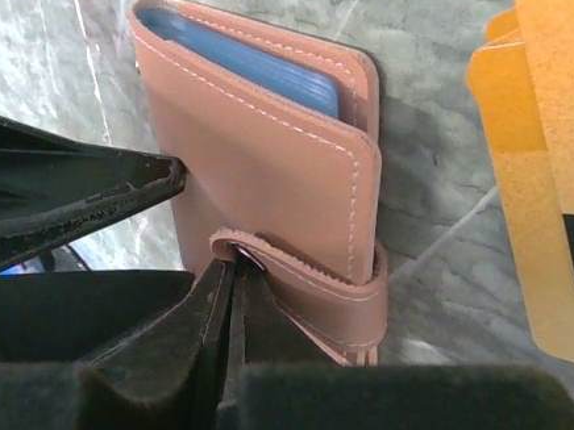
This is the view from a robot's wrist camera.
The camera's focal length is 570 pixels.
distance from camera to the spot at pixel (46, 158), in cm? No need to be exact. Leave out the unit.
14
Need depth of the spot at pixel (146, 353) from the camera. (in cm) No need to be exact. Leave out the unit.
8
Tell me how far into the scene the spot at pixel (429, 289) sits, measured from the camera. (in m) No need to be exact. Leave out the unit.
0.11
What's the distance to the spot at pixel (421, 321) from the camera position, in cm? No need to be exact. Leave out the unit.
12
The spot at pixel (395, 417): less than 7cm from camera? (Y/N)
Y
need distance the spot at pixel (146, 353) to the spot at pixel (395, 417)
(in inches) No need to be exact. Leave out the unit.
2
